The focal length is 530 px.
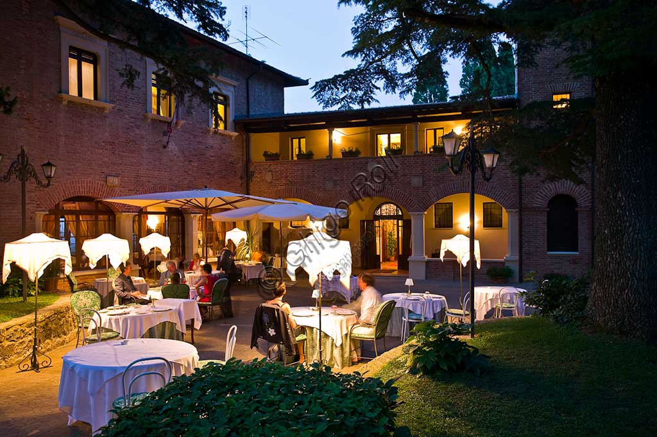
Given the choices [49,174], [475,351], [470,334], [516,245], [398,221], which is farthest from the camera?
[398,221]

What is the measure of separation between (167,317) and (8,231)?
696 cm

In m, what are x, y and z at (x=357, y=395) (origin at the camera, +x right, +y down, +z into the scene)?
(0.17, 1.06, 3.18)

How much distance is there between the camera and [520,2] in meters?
7.61

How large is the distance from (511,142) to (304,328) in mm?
4581

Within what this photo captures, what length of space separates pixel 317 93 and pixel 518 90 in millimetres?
8970

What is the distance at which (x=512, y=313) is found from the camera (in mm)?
10883

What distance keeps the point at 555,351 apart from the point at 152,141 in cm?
1432

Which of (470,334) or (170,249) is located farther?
(170,249)

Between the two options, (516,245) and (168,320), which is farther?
(516,245)

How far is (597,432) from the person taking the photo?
4348 millimetres

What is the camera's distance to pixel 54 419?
5.98 metres

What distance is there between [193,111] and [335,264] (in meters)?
13.3

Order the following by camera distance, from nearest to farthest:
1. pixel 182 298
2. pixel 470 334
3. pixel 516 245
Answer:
pixel 470 334, pixel 182 298, pixel 516 245

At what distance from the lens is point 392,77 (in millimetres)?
10180

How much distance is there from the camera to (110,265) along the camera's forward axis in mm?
15547

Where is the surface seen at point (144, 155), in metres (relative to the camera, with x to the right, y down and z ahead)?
(-5.85, -1.99, 16.88)

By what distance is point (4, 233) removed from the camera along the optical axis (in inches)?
510

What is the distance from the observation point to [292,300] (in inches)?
583

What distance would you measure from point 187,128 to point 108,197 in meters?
4.20

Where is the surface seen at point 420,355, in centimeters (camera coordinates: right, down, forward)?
(102, 152, 591)

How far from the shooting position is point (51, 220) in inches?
568

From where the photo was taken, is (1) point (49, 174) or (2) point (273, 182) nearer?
(1) point (49, 174)
